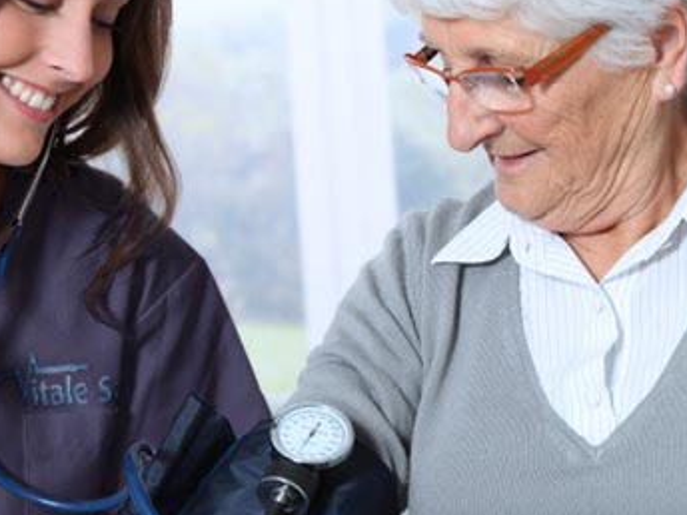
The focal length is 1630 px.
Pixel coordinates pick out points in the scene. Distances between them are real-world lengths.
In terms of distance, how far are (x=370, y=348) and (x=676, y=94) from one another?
0.38 meters

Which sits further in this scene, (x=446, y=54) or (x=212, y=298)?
(x=212, y=298)

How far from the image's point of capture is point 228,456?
152cm

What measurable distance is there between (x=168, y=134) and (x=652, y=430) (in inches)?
107

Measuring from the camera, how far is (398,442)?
157 cm

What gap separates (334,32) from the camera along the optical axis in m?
3.88

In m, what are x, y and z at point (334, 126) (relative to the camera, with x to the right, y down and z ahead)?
(-0.02, -0.31, 3.91)

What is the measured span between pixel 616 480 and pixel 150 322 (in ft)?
2.14

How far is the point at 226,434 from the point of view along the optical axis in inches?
61.3

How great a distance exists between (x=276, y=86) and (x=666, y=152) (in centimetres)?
254

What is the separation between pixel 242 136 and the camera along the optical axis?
13.0 feet

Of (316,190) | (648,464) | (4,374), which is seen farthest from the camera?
(316,190)

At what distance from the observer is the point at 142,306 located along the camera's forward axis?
1.86m

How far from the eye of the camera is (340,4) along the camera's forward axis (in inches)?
153

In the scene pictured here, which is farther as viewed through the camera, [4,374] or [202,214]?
[202,214]

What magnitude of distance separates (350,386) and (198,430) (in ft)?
0.50

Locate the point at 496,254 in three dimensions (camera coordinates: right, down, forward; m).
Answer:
(0.15, 0.00, 1.56)

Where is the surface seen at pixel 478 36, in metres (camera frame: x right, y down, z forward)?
(0.12, -0.19, 1.40)

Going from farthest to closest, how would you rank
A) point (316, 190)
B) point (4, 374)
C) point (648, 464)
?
point (316, 190)
point (4, 374)
point (648, 464)

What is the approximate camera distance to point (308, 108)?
3.89 meters

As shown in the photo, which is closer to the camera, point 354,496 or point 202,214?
point 354,496

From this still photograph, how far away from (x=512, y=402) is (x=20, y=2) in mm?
620

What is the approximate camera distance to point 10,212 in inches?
71.1
